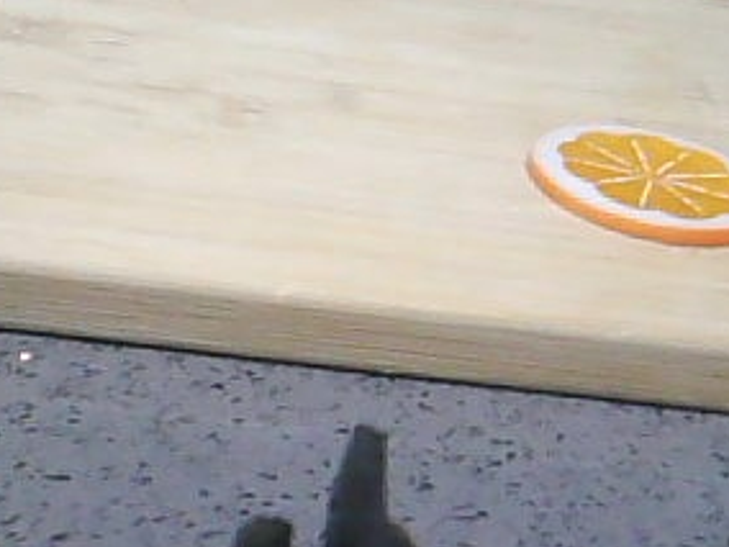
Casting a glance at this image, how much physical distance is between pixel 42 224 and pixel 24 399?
0.133 feet

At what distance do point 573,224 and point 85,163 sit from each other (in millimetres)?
109

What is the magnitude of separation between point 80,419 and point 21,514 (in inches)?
1.05

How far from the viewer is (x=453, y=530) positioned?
8.29 inches

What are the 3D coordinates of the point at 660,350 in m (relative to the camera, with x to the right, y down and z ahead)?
(0.058, 0.015, 0.246)

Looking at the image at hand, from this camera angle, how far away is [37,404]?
0.740 ft

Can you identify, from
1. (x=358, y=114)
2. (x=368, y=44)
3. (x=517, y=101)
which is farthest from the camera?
(x=368, y=44)

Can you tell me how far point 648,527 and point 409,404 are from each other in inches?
1.97

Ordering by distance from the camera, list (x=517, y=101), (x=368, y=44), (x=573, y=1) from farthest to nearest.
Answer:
(x=573, y=1) → (x=368, y=44) → (x=517, y=101)

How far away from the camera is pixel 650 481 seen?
230mm

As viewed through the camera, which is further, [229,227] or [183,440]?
[229,227]

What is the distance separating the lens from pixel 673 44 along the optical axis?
403 mm

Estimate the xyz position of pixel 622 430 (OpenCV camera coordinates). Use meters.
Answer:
(0.050, 0.030, 0.244)

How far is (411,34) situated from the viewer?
37.7 centimetres

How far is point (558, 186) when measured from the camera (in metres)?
0.289

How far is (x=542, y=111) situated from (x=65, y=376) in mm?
160

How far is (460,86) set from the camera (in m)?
0.347

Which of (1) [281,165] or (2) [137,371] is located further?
(1) [281,165]

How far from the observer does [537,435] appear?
23.8cm

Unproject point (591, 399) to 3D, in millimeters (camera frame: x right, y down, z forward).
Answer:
(45, 25, 252)

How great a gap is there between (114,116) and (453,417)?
0.381 ft

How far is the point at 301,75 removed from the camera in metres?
0.337

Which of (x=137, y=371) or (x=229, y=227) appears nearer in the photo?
(x=137, y=371)
